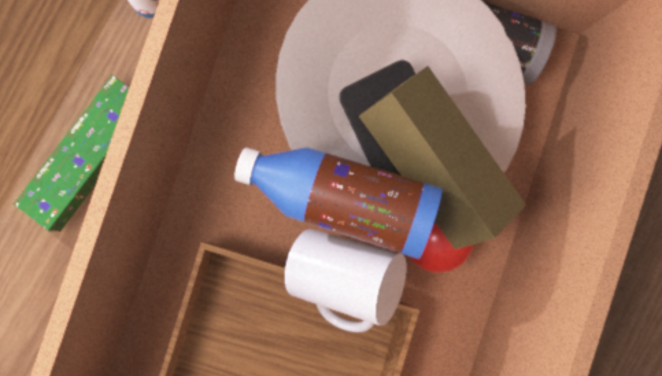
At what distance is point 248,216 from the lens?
2.317 feet

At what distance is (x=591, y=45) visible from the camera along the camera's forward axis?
0.698 m

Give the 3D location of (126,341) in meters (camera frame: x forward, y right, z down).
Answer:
(0.686, -0.224, 0.168)

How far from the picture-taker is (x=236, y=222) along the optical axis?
2.312ft

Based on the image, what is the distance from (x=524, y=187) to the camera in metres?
0.728

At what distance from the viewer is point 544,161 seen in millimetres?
712

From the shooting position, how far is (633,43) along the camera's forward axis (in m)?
0.596

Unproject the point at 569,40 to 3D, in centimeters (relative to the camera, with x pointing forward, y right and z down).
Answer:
(74.5, 26.2, -16.2)

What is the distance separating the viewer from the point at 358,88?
605 mm

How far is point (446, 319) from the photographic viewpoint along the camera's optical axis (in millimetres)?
711

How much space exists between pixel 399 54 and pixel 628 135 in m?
0.224

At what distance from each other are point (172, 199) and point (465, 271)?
33.2 centimetres

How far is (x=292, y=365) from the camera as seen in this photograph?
69.3cm

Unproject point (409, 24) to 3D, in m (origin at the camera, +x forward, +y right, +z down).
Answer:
(0.662, 0.077, -0.163)
